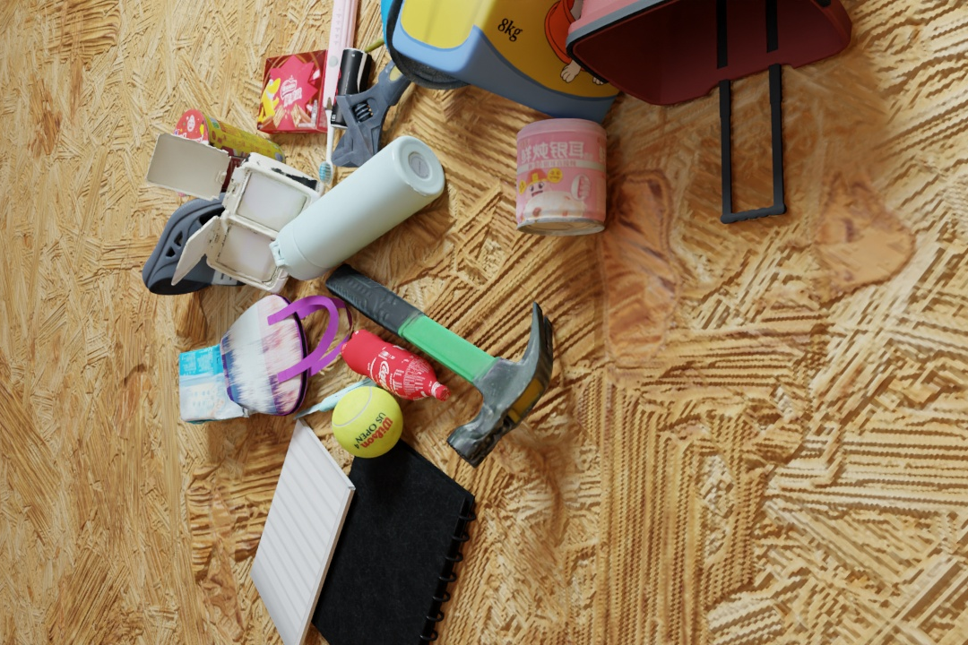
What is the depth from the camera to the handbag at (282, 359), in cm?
89.8
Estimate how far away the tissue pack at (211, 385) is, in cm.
100.8
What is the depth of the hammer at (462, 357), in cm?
72.8
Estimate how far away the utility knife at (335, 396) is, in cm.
86.0
